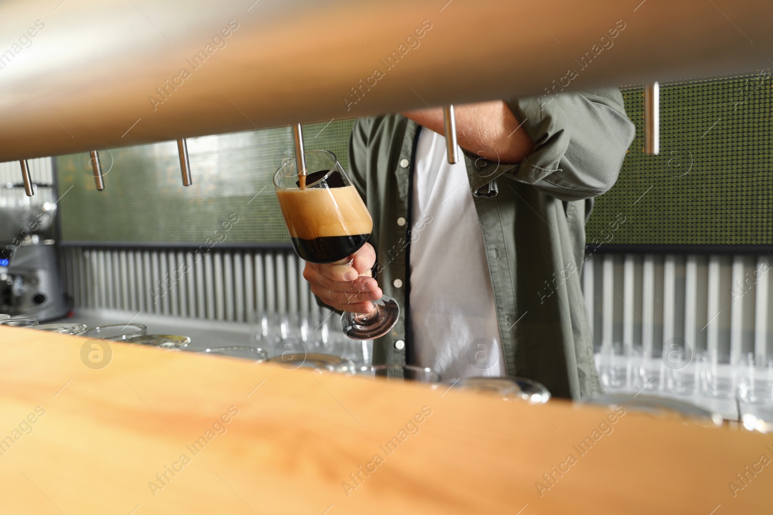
1. For my depth test, please say which of the beer glass at column 331, row 229 and the glass foot is the farther object. Use a full sentence.
Comparing how far the beer glass at column 331, row 229 and the glass foot are from the camera, the farther is the glass foot.
2. From end to end, how long is the beer glass at column 331, row 229 in inches? Use a full sentence.
The longest measurement of the beer glass at column 331, row 229 is around 6.9 inches.
